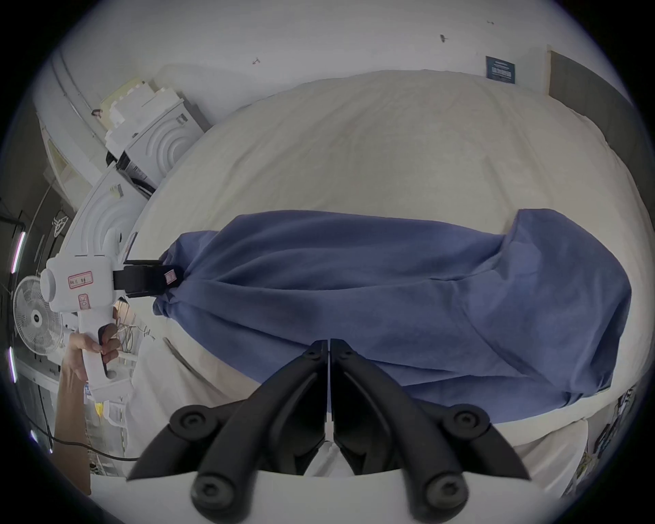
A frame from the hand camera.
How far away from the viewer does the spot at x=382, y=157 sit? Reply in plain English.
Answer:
Looks like 23.3cm.
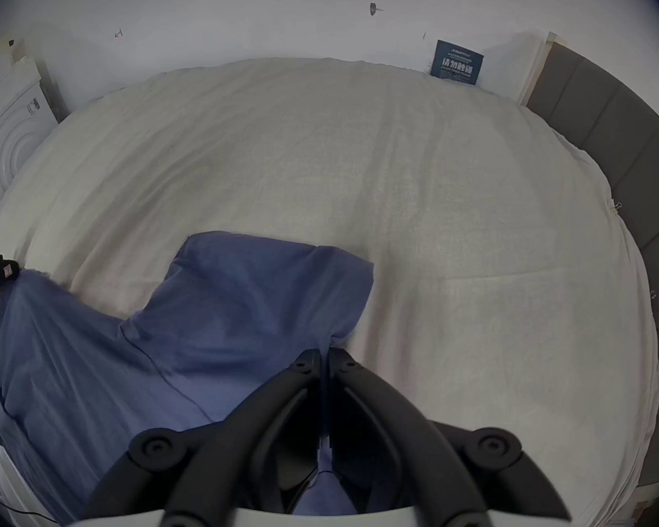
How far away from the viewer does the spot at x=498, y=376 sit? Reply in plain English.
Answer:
Looks like 14.9cm.
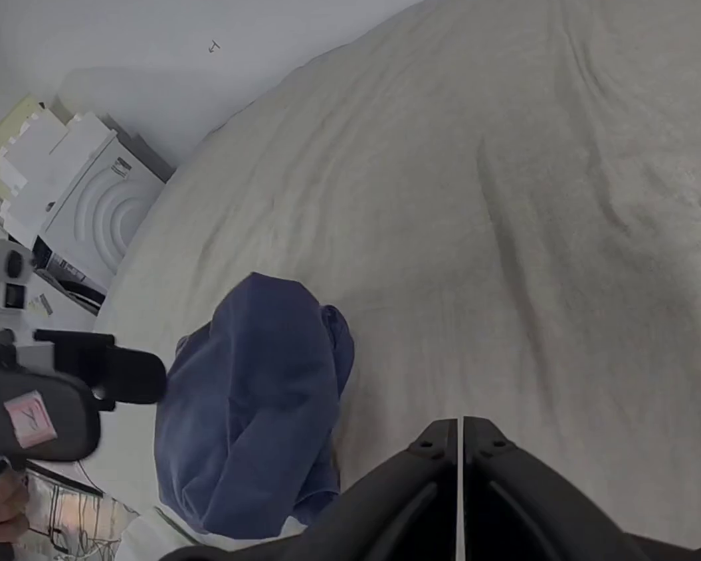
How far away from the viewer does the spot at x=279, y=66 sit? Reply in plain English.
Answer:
Looks like 117.6cm.
